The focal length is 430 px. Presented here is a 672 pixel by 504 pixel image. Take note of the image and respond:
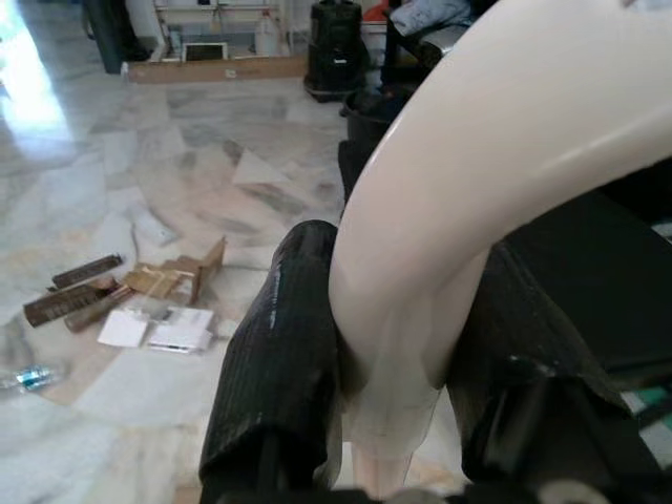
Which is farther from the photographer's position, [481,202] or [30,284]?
[30,284]

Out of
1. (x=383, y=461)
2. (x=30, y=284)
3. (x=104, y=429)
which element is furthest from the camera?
(x=30, y=284)

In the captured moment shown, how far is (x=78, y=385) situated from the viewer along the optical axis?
90.9cm

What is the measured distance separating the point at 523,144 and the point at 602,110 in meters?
0.012

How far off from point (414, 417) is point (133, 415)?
3.083 ft

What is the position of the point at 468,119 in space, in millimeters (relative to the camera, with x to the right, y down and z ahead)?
(25, -24, 80)

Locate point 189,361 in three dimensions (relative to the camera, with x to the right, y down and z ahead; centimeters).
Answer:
(-32.9, 26.1, 95.6)

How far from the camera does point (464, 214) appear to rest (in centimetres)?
8.5

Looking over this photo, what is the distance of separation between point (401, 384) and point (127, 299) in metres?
1.153

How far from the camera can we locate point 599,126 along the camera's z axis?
0.219ft

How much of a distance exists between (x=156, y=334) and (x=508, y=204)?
1.034 meters

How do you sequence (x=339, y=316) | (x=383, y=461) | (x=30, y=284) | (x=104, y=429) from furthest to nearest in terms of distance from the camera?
(x=30, y=284)
(x=104, y=429)
(x=383, y=461)
(x=339, y=316)

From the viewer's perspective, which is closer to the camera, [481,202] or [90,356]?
[481,202]

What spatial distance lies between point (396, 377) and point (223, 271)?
1.152 metres

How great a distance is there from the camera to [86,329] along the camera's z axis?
1.021 meters

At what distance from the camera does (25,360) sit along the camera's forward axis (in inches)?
37.51

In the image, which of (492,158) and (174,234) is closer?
(492,158)

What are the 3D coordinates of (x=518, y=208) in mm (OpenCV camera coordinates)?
(35, -7, 81)

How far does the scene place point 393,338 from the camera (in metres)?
0.068

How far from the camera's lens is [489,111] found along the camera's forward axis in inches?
3.02

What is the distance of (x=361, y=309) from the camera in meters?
0.069

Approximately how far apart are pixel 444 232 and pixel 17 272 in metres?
1.399

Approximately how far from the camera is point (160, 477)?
784 millimetres
